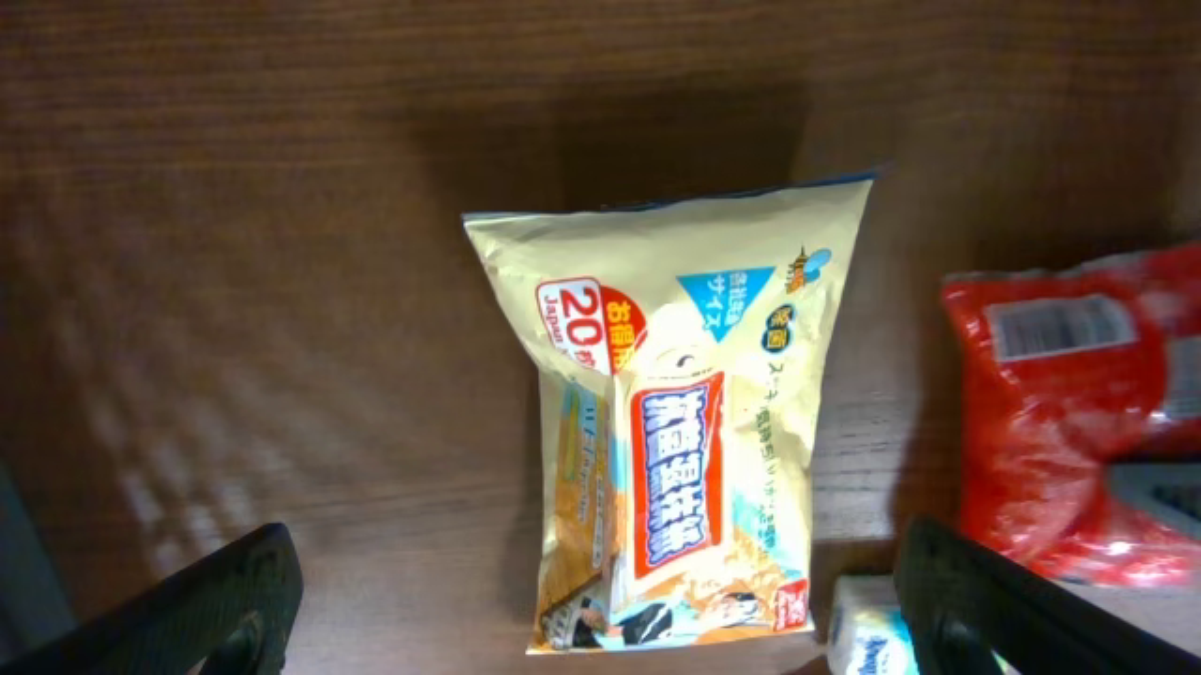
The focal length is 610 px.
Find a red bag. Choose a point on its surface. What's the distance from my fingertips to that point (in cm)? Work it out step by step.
Where the fingertips would meet: pixel (596, 554), depth: about 9.5 cm
Red bag: pixel (1081, 336), depth: about 21.7 cm
Forward = object depth - fingertip depth = 21.7 - 9.5 = 12.2 cm
Right of the fingertips: about 17.3 cm
Down from the fingertips: about -3.5 cm
Straight-line distance = sqrt(forward^2 + right^2 + down^2) = sqrt(12.2^2 + 17.3^2 + (-3.5)^2) = 21.5 cm
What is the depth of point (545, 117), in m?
0.223
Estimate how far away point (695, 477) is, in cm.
23.9
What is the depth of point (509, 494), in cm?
27.7
